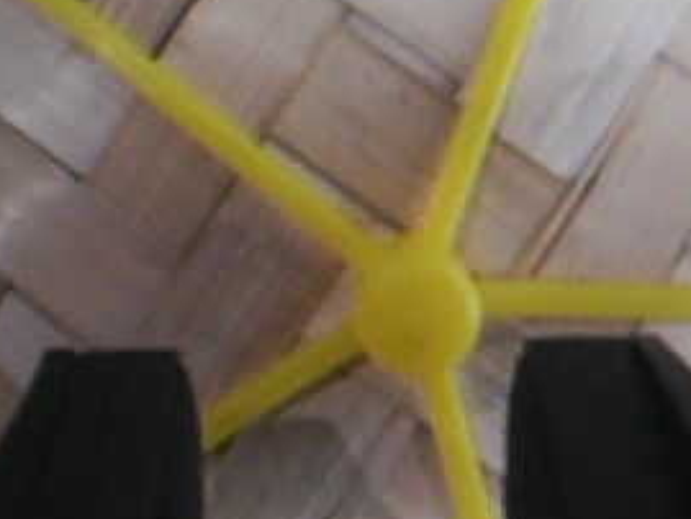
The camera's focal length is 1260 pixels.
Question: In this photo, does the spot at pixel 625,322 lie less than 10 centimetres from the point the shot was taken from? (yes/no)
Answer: no

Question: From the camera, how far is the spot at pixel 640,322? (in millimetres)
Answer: 153

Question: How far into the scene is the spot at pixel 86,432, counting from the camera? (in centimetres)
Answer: 10.0

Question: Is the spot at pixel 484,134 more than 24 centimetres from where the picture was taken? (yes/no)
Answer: no

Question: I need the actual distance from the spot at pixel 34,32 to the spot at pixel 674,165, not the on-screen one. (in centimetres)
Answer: 8.0

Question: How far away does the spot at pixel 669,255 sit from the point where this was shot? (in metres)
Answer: 0.153

